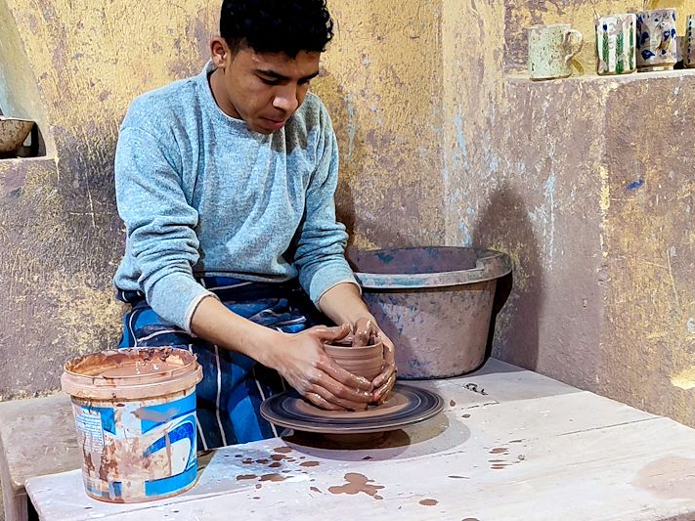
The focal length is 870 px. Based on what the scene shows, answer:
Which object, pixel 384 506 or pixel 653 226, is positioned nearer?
pixel 384 506

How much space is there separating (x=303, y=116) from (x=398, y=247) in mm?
652

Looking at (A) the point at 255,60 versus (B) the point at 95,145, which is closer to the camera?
(A) the point at 255,60

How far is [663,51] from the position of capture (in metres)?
2.43

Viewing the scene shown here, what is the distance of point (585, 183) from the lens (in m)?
2.36

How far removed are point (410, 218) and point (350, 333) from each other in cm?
104

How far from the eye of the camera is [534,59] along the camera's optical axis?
2.49 metres

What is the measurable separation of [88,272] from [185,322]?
2.14 ft

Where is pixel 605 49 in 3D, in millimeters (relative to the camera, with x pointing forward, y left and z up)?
(2415, -716, 586)

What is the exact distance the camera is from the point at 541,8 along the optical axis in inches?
102

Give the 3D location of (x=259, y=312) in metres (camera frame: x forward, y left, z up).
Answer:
(2.34, 0.24, -0.14)

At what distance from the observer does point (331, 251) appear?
248 centimetres

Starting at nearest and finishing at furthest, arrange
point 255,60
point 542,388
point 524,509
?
point 524,509, point 255,60, point 542,388

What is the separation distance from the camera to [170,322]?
7.15 feet

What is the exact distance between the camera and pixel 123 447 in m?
1.68

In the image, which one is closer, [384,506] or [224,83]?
[384,506]

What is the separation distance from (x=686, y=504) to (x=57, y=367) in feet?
5.77

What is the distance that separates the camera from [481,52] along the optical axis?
2741mm

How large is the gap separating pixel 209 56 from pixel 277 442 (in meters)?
1.23

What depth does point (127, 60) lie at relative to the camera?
2.56 meters

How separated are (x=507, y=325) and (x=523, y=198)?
411 mm

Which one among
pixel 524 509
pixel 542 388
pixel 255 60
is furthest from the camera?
pixel 542 388

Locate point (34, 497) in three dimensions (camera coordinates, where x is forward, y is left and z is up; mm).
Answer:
(1746, 626, -473)
